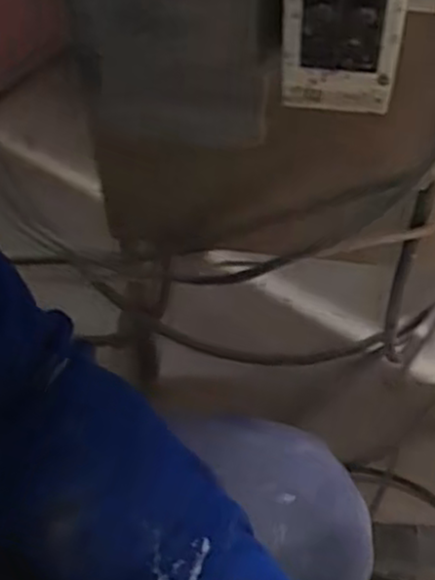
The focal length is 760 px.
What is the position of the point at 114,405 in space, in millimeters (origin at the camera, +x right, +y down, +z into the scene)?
(-51, 57, 375)

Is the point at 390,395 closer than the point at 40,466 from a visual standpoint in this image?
No

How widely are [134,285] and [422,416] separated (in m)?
0.348

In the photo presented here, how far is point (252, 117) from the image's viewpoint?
0.547 metres

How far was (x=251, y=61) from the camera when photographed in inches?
19.80

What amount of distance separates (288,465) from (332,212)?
0.208 meters

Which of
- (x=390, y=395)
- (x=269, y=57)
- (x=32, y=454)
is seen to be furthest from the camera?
(x=390, y=395)

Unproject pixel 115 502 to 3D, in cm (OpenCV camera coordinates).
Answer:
(-4.8, 10.1, 35.6)

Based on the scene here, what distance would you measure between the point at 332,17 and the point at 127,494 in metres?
0.286

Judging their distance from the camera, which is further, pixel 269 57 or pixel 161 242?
pixel 161 242

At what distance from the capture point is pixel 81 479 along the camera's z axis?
35.5cm

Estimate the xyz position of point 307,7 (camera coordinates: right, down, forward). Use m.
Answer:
(0.051, -0.159, 0.443)

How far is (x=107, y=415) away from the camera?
37.1 cm

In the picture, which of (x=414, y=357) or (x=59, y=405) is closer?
(x=59, y=405)

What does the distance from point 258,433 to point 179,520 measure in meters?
0.139

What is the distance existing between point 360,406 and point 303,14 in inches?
20.44

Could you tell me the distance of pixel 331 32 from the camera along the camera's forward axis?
0.450 m

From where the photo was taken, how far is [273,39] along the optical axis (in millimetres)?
496

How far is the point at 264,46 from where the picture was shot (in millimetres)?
498

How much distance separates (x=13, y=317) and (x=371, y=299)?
66.1 cm

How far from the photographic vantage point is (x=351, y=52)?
457 mm

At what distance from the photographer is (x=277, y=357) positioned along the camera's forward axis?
0.886 m

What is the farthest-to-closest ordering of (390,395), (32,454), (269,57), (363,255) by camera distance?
1. (390,395)
2. (363,255)
3. (269,57)
4. (32,454)
